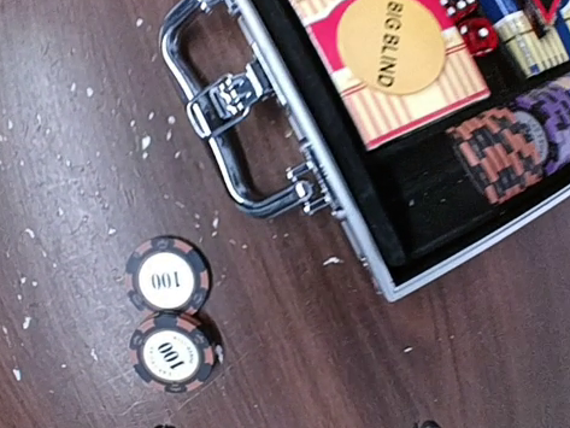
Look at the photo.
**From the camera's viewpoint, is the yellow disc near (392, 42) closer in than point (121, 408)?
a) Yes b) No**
a

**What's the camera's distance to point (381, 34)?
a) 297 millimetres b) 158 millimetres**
b

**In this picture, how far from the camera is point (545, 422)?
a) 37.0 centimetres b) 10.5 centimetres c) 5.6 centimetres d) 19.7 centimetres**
d

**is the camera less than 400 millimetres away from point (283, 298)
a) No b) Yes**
b

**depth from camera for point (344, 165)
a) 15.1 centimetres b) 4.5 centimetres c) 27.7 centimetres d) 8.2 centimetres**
a

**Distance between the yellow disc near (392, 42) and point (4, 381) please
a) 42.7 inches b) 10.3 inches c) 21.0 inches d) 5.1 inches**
b

